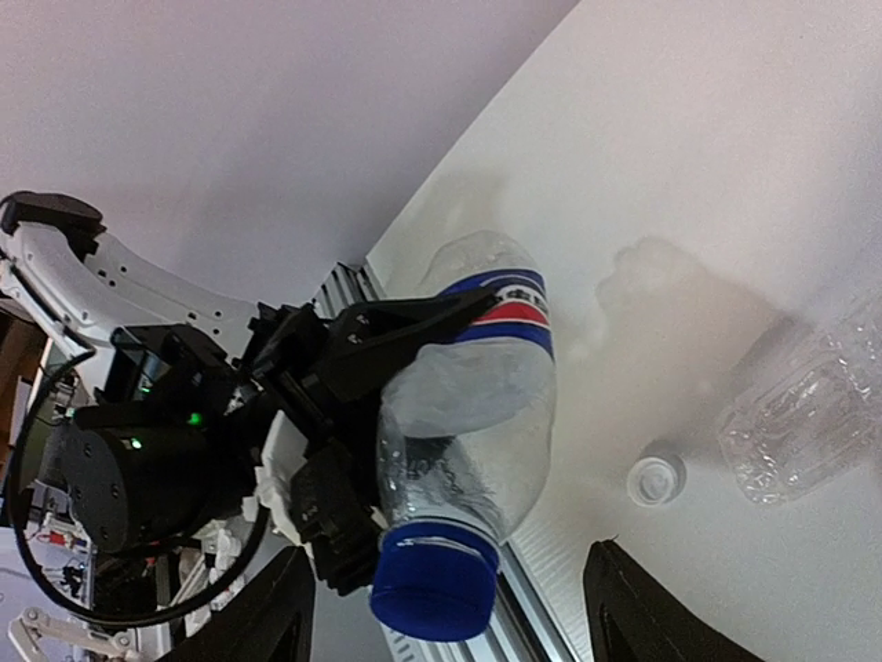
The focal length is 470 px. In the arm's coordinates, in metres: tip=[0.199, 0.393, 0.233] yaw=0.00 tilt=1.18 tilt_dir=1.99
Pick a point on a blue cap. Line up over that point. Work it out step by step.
Blue cap: at (433, 593)
Going straight down, the gripper lands at: (469, 572)
Error right in the picture ≈ -0.006 m
Error up in the picture ≈ -0.005 m
Picture right, in the arm's axes = (cos(yaw), sin(yaw)) = (cos(0.00), sin(0.00)) = (1.000, 0.000)
Picture up, in the arm's axes = (-sin(yaw), cos(yaw)) = (0.000, 1.000)
Move = error right × picture right + error up × picture up = -0.006 × (1.000, 0.000) + (-0.005) × (0.000, 1.000) = (-0.006, -0.005) m
New position = tip + move = (0.199, 0.393) + (-0.006, -0.005) = (0.193, 0.388) m
Length of the move = √((-0.006)² + (-0.005)²) = 0.008 m
Already lined up (within 0.02 m)? 0.008 < 0.02, so yes
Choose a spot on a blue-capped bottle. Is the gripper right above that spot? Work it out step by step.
Blue-capped bottle: at (466, 414)
Going straight down, the gripper lands at: (469, 572)
Error right in the picture ≈ -0.016 m
Error up in the picture ≈ 0.050 m
Picture right, in the arm's axes = (cos(yaw), sin(yaw)) = (cos(0.00), sin(0.00)) = (1.000, 0.000)
Picture up, in the arm's axes = (-sin(yaw), cos(yaw)) = (0.000, 1.000)
Move = error right × picture right + error up × picture up = -0.016 × (1.000, 0.000) + 0.050 × (0.000, 1.000) = (-0.016, 0.050) m
New position = tip + move = (0.199, 0.393) + (-0.016, 0.050) = (0.183, 0.443) m
Length of the move = √((-0.016)² + 0.050²) = 0.052 m
Lined up (within 0.02 m)? 0.052 ≥ 0.02, so no
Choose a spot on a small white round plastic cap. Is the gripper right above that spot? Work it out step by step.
Small white round plastic cap: at (656, 482)
Going straight down, the gripper lands at: (469, 572)
Error right in the picture ≈ -0.028 m (as if seen from straight overhead; perspective puts the point's pixel right of the landing spot)
Error up in the picture ≈ 0.057 m
Picture right, in the arm's axes = (cos(yaw), sin(yaw)) = (cos(0.00), sin(0.00)) = (1.000, 0.000)
Picture up, in the arm's axes = (-sin(yaw), cos(yaw)) = (0.000, 1.000)
Move = error right × picture right + error up × picture up = -0.028 × (1.000, 0.000) + 0.057 × (0.000, 1.000) = (-0.028, 0.057) m
New position = tip + move = (0.199, 0.393) + (-0.028, 0.057) = (0.171, 0.450) m
Length of the move = √((-0.028)² + 0.057²) = 0.064 m
Lined up (within 0.02 m)? 0.064 ≥ 0.02, so no
